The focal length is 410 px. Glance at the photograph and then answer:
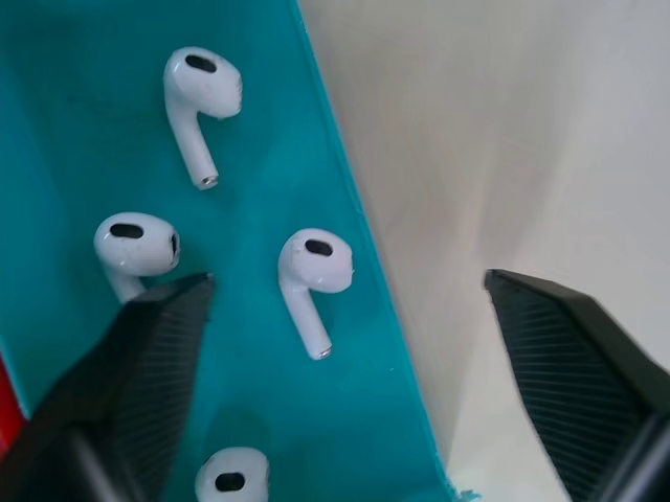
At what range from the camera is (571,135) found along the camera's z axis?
14.0 centimetres

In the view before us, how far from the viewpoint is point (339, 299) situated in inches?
4.94

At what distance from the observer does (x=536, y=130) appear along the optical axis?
139 millimetres

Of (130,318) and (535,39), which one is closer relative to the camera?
(130,318)

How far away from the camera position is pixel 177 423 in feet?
0.25

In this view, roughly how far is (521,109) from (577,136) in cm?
2.2

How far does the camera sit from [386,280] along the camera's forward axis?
0.14 meters

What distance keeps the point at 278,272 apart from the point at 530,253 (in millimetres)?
86

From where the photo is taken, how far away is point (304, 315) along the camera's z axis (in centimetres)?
11.7

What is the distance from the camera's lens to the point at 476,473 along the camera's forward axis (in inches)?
5.43

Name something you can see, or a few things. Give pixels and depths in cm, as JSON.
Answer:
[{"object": "earbuds", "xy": [311, 273], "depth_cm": 10.7}]

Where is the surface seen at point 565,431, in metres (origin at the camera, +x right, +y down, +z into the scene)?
(0.041, 0.031, 0.071)

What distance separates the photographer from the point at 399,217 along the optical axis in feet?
0.45

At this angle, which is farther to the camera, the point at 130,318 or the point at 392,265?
the point at 392,265

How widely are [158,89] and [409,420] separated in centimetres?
12.5

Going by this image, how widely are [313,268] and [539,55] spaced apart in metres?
0.11

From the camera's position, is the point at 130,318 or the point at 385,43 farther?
the point at 385,43

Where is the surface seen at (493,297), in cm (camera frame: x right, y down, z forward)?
(4.1, 1.2, 10.2)
